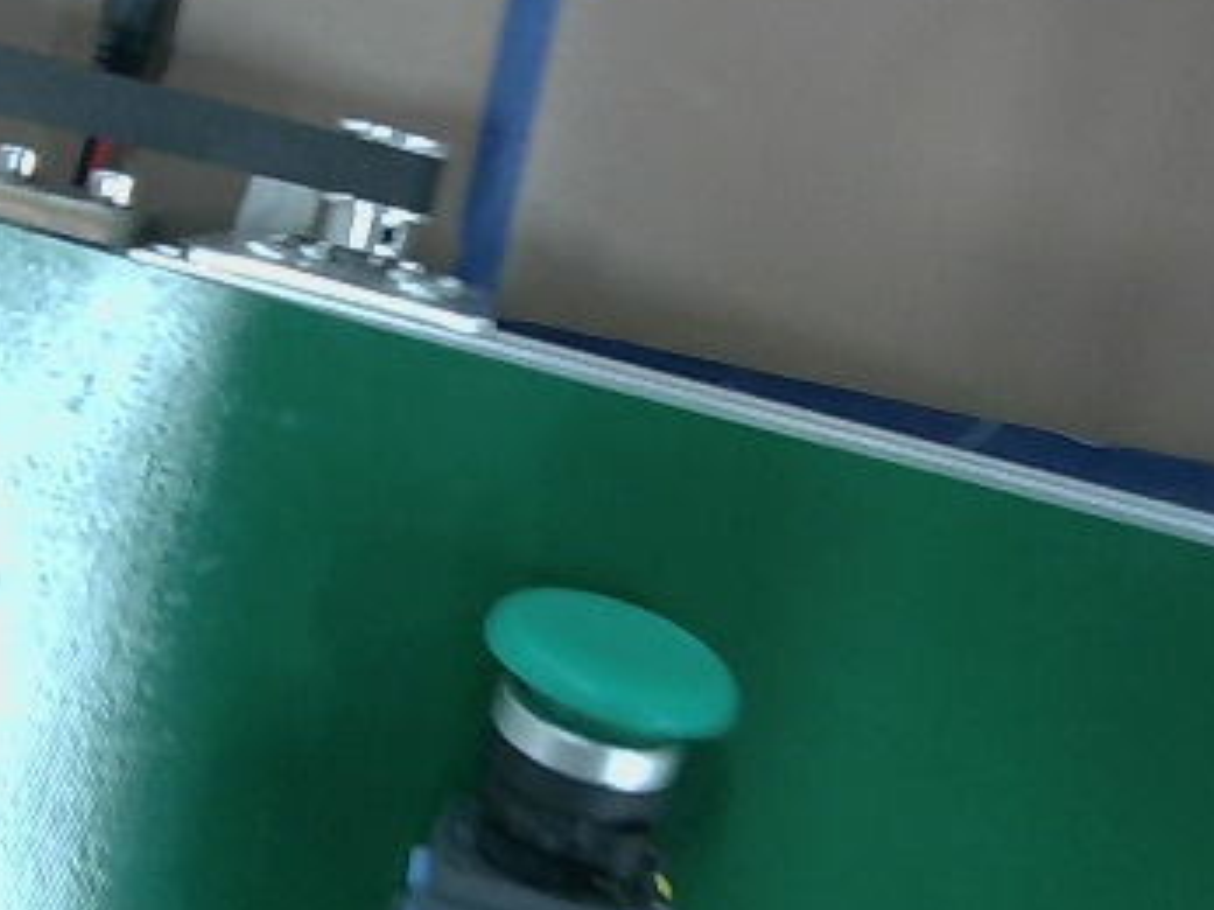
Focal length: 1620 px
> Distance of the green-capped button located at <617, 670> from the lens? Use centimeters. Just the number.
24.5
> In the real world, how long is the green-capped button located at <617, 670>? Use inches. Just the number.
1.6
